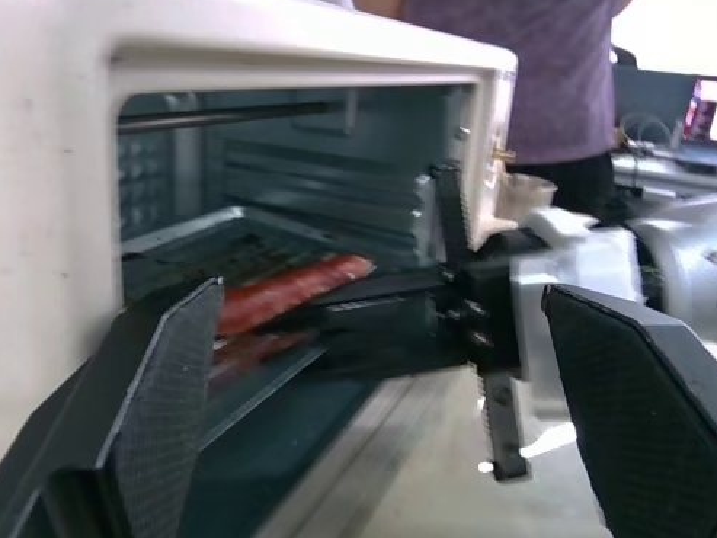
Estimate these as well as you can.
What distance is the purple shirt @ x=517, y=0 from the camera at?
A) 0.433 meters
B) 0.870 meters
B) 0.870 meters
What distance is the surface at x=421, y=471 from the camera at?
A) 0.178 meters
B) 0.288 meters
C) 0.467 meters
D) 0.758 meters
B) 0.288 meters
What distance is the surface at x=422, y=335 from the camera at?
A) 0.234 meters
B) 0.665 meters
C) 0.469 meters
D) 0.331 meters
A) 0.234 meters
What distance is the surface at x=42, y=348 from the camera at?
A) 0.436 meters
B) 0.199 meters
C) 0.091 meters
C) 0.091 meters
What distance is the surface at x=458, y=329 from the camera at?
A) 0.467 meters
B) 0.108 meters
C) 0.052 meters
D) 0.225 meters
D) 0.225 meters
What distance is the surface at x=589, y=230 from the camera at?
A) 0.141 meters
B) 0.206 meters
B) 0.206 meters
